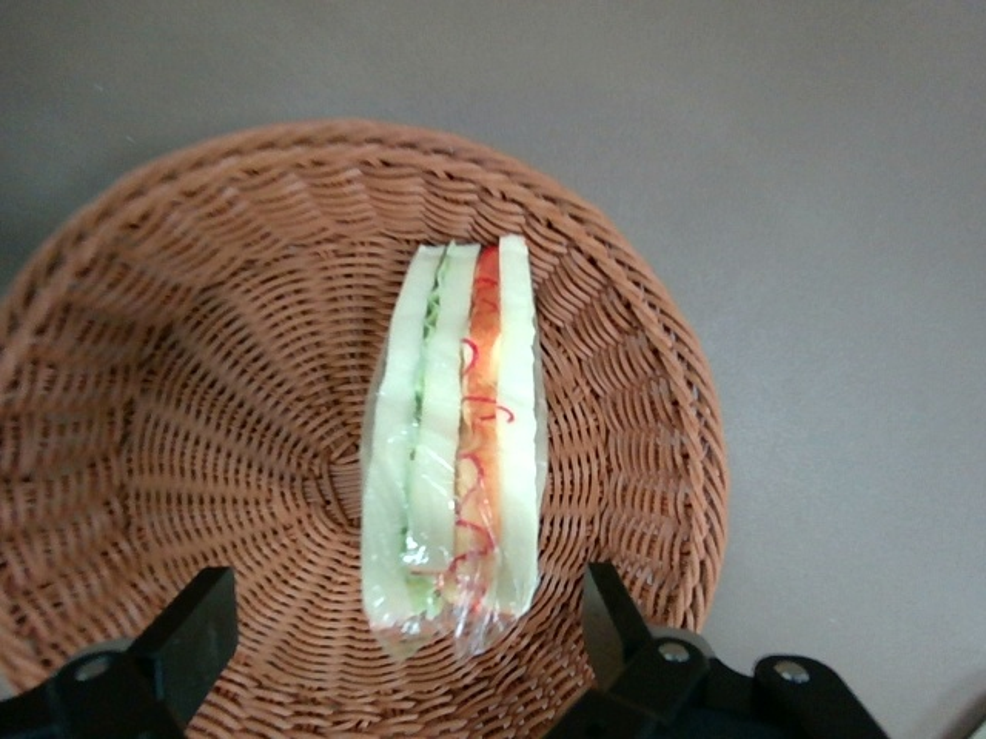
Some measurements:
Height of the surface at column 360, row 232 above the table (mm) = 17
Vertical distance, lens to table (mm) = 284
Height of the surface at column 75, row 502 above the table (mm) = 33
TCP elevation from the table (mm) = 126
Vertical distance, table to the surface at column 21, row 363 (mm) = 57
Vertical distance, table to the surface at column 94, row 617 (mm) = 38
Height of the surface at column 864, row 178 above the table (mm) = 0
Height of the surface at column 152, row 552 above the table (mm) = 17
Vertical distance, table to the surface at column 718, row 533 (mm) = 48
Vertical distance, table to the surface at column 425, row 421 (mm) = 95
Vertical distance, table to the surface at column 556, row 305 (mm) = 21
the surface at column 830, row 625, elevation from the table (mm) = 0
